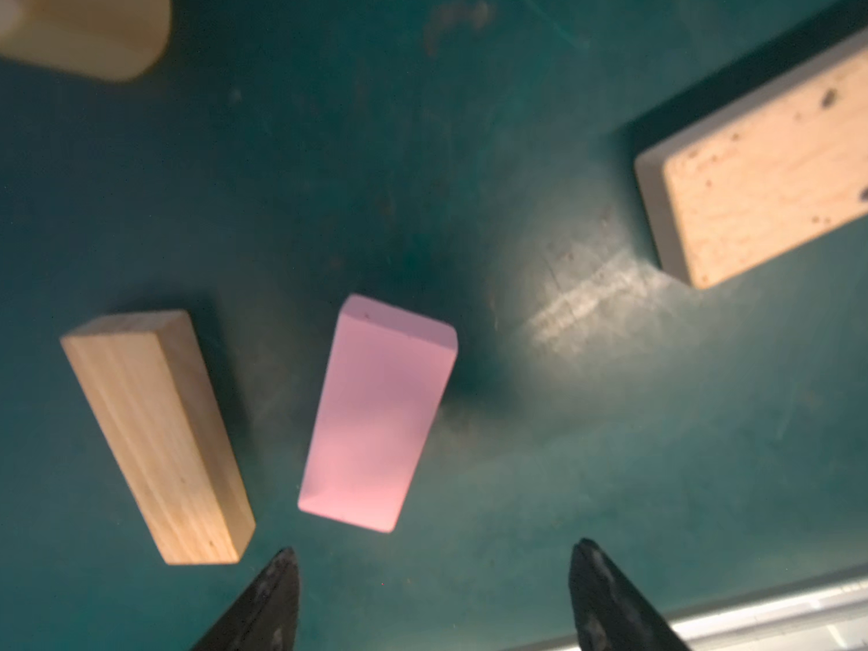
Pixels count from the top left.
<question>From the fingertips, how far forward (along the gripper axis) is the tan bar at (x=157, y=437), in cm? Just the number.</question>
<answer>2.2</answer>
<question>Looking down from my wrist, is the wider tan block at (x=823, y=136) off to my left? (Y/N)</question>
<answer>N.</answer>
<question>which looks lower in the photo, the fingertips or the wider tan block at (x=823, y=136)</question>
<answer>The fingertips.</answer>
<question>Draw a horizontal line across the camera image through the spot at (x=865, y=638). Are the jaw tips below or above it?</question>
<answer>Above.</answer>
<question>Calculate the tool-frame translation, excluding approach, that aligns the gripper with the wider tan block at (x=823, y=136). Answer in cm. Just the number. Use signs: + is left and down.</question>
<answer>[-7.7, -8.6]</answer>
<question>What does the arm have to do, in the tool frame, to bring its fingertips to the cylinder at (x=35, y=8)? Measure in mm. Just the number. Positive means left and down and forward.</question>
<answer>[+57, -102, +10]</answer>
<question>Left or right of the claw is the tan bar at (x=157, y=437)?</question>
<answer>left</answer>
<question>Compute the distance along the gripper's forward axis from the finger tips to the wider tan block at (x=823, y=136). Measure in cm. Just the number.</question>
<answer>2.2</answer>
